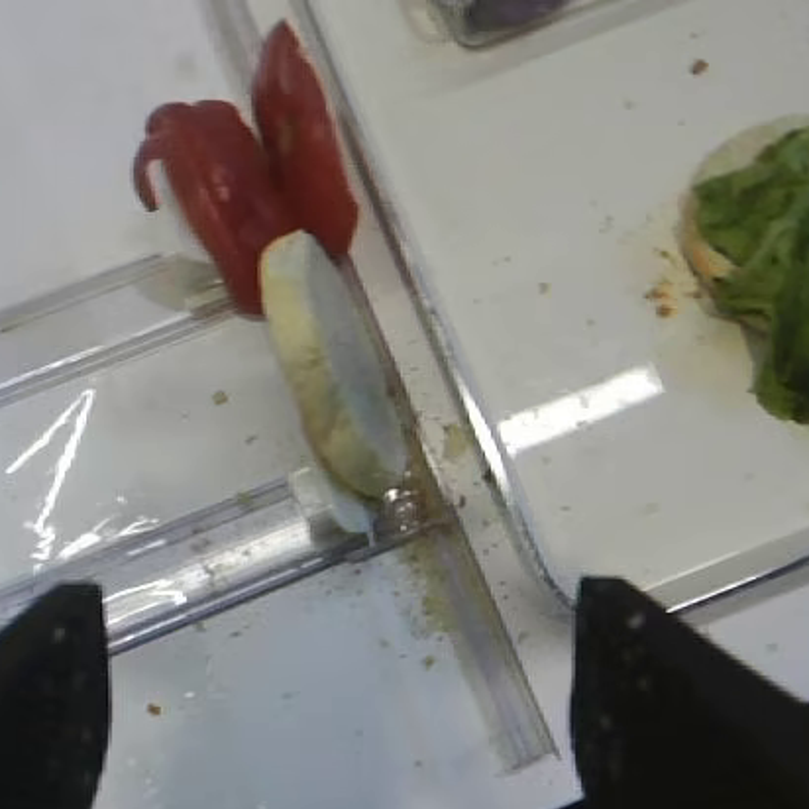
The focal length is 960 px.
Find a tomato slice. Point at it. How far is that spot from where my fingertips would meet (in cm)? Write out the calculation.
Where the fingertips would meet: at (342, 647), depth ≈ 12.1 cm
Tomato slice: at (289, 107), depth ≈ 32.2 cm
Ahead = object depth − fingertip depth = 32.2 − 12.1 = 20.1 cm
Right of the fingertips ≈ -1.6 cm
Down from the fingertips ≈ -13.4 cm
Total distance = √(ahead² + right² + down²) = √(20.1² + (-1.6)² + (-13.4)²) = 24.2 cm
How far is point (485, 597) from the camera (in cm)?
33.0
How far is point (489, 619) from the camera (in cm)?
32.8
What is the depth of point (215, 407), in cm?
35.5
